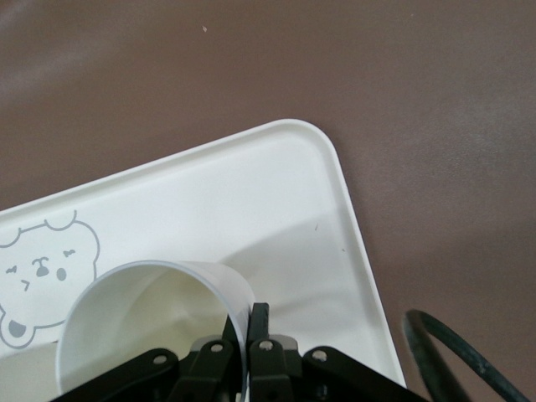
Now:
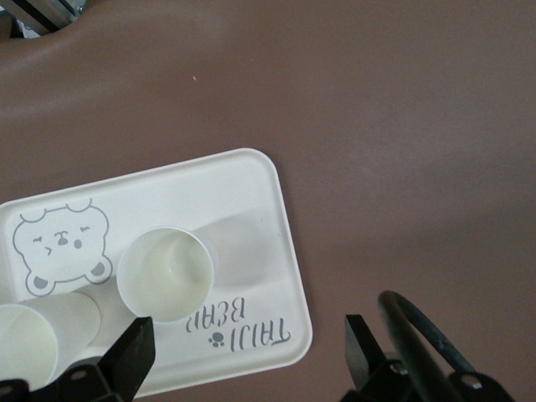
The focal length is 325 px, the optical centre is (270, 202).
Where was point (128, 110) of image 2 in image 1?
[118, 85]
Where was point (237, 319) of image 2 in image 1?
hidden
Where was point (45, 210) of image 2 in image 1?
[19, 230]
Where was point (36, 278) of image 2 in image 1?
[11, 323]
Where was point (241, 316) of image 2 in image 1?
hidden
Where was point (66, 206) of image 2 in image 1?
[45, 223]
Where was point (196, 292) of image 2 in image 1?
hidden
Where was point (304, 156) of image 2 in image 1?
[376, 125]
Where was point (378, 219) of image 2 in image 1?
[507, 216]
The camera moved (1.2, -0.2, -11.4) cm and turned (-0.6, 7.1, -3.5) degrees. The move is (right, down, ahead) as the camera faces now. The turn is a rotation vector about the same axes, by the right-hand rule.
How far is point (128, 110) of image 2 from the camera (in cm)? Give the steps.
In image 1: (118, 85)
Lens distortion: small
Corrected for the turn = (118, 85) rotated by (0.6, -7.1, 3.5) degrees = (73, 62)
Shift in x = 73 - 128 = -55 px
Pixels from centre = 73 - 270 = -197 px
Depth = (focal length · move right - pixels from centre · move ahead) / shift = (325 · 1.2 - (-197) · (-11.4)) / (-55) = (390 - 2245.8) / (-55) = -1855.8 / (-55) = 33.7 cm
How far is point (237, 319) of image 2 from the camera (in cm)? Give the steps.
In image 1: hidden, so can't triangulate
Depth ≈ 32.9 cm
